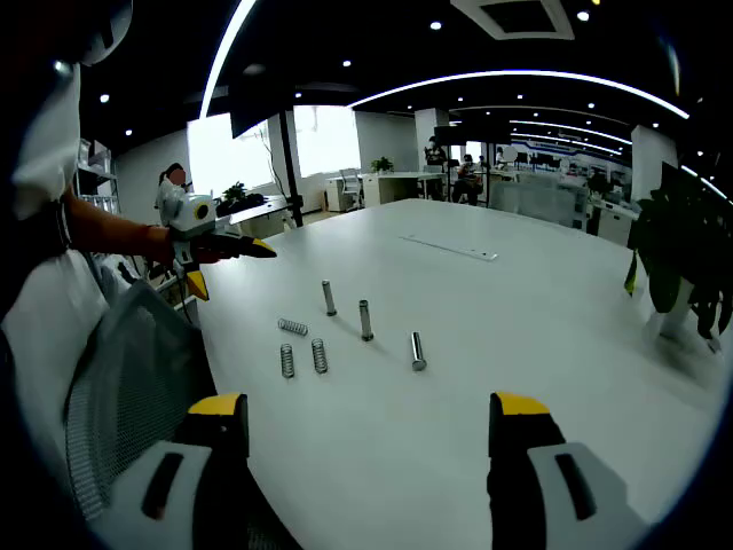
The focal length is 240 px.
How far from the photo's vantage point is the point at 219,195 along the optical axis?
3.669 m

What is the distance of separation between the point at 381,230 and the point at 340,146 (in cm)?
520.5

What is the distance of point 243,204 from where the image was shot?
83.83 inches

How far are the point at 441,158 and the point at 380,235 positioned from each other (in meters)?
3.991

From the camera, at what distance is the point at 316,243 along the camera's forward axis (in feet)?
2.389

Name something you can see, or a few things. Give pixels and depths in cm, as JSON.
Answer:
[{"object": "pins", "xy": [364, 320], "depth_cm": 30.9}]

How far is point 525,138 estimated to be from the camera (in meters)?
4.794

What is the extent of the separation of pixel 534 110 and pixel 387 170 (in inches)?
173.75

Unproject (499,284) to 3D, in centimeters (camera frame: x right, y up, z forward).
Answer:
(24.7, 0.0, 41.6)

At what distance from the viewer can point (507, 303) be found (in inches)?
14.24

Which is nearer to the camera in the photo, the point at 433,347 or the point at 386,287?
the point at 433,347

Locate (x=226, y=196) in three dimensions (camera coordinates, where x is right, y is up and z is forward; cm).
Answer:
(-198.0, 120.7, 272.7)

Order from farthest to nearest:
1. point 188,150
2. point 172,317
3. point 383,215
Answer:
point 188,150 > point 383,215 > point 172,317

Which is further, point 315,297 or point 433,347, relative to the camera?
point 315,297

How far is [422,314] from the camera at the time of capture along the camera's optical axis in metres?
0.365

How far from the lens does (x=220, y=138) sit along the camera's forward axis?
127.57 inches

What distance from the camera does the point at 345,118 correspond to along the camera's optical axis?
15.585ft

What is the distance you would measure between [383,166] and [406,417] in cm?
469.9
